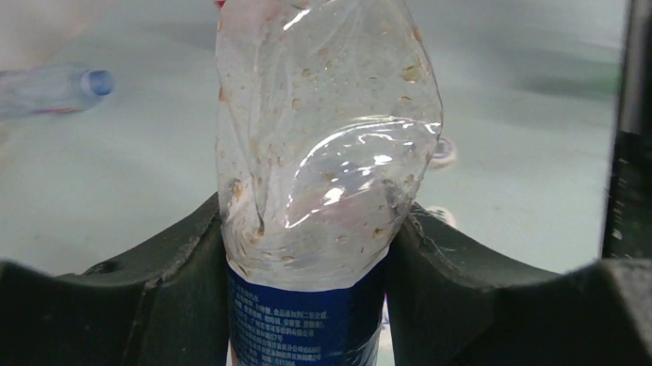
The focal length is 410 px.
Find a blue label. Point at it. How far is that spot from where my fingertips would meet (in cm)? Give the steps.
Where the fingertips would meet: at (313, 189), depth: about 14.9 cm
Blue label: at (296, 328), depth: about 9.3 cm
Ahead = object depth - fingertip depth = 9.3 - 14.9 = -5.6 cm
Right of the fingertips: about -0.3 cm
Down from the fingertips: about 2.6 cm
Distance = sqrt(ahead^2 + right^2 + down^2) = sqrt((-5.6)^2 + (-0.3)^2 + 2.6^2) = 6.2 cm
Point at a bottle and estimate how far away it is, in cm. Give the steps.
Pixel: (63, 87)
Edges: (35, 68), (41, 113)
Apparent size = sqrt((41 - 35)^2 + (113 - 68)^2) = 45 px
Real size: about 5.3 cm
Depth = focal length * real size / apparent size = 410 * 5.3 / 45 = 48.3 cm
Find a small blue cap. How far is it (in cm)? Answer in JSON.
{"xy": [99, 83], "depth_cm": 47.4}
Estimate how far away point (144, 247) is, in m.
0.087
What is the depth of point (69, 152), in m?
0.451
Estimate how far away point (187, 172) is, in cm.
40.1
